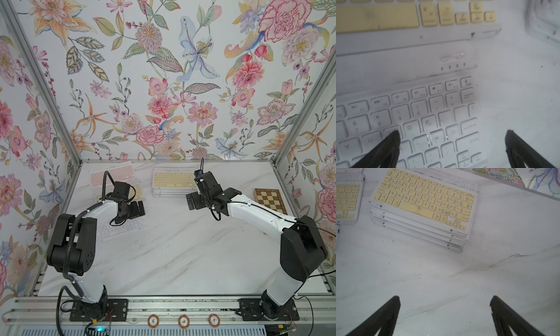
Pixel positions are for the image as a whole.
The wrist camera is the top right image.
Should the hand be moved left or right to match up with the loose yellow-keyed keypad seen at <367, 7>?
Left

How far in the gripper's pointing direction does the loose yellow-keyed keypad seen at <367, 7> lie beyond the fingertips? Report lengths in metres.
0.040 m

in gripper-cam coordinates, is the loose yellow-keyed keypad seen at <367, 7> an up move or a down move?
Up

